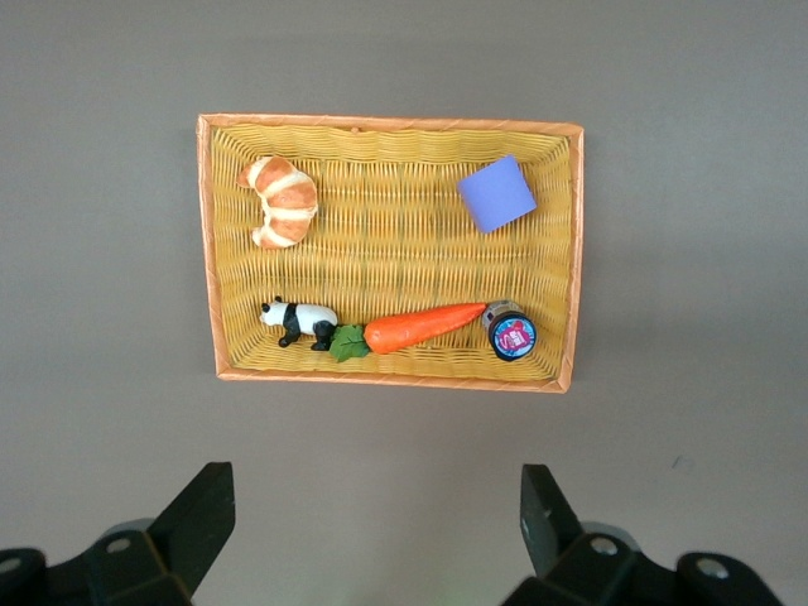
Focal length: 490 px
Please estimate the fingertips' distance from the shallow yellow tray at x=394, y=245. Report lengths in centimeters. Return JSON.
Answer:
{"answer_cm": 43.0}
